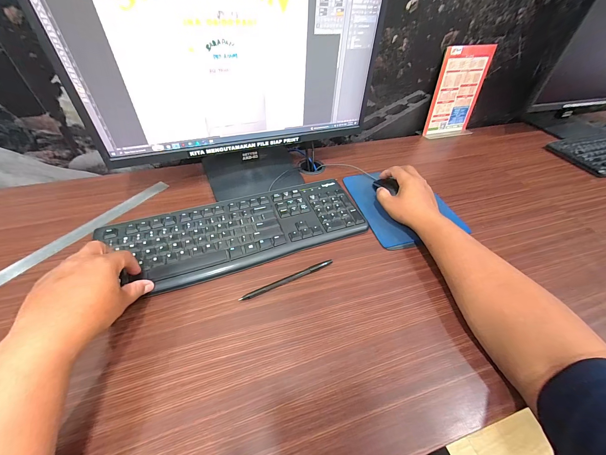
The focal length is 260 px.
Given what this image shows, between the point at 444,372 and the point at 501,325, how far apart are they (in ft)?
0.284

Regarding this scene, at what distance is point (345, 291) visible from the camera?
382mm

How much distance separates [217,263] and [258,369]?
0.162m

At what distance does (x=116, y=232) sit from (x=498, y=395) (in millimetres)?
569

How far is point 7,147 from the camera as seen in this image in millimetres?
490

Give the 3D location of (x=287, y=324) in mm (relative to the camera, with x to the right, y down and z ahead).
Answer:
(-21, 128, 342)

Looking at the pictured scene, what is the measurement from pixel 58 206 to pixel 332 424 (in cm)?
62.5

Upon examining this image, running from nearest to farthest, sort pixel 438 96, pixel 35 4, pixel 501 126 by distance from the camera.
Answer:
pixel 35 4 < pixel 438 96 < pixel 501 126

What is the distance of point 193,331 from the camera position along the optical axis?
0.333 meters

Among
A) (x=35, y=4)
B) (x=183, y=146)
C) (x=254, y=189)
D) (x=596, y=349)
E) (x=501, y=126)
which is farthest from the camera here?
(x=501, y=126)

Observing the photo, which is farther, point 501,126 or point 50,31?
point 501,126

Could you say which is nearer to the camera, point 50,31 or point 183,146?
point 50,31

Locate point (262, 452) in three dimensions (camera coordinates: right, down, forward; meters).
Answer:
(-0.040, 0.222, 0.256)

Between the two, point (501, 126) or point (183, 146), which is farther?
point (501, 126)

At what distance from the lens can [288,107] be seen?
492 mm

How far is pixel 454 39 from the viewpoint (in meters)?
0.613

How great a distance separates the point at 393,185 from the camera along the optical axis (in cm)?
49.9

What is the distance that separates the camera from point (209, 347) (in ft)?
1.053

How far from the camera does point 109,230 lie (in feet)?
1.375

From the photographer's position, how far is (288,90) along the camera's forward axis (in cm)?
47.2

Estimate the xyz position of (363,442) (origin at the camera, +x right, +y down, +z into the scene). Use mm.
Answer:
(62, 218, 263)

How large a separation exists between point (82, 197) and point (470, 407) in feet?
2.430
